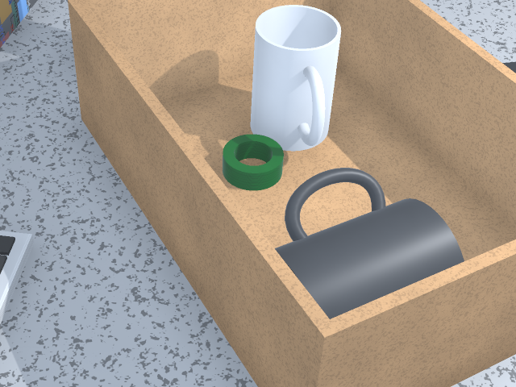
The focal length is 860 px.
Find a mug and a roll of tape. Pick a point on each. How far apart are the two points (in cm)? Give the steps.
Mug: at (294, 75), depth ≈ 69.1 cm
Roll of tape: at (250, 172), depth ≈ 69.1 cm
Gap across the image ≈ 8.6 cm
Depth gap = 69.1 - 69.1 = 0.0 cm
Distance = √(gap across the image² + depth gap²) = √(8.6² + 0.0²) = 8.6 cm
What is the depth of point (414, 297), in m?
0.472
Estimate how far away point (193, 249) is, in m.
0.598
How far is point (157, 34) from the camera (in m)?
0.741
